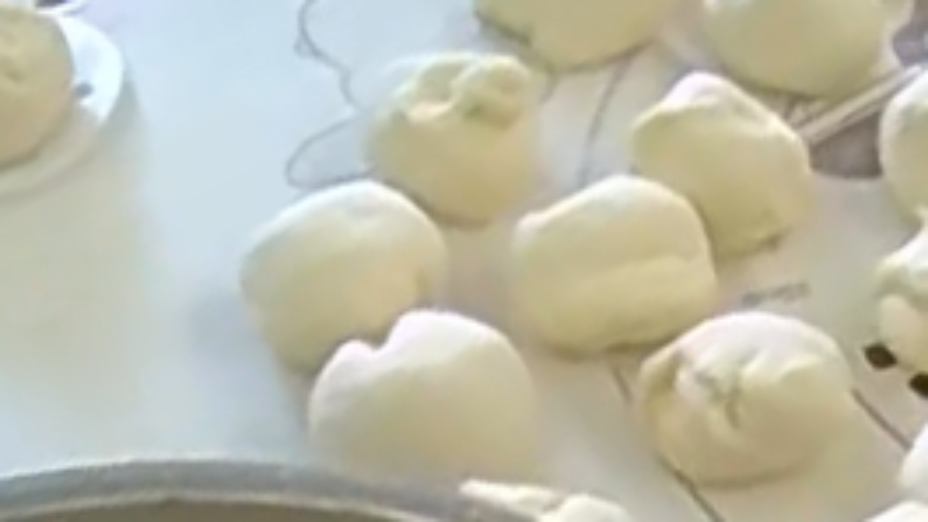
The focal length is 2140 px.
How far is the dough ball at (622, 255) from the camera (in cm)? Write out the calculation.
Opposite edges: (502, 265), (715, 265)
True size ≈ 5.2 cm
Size in the image = 715 - 502 = 213 px
Depth = focal length × true size / size in the image = 2140 × 5.2 / 213 = 52.2 cm
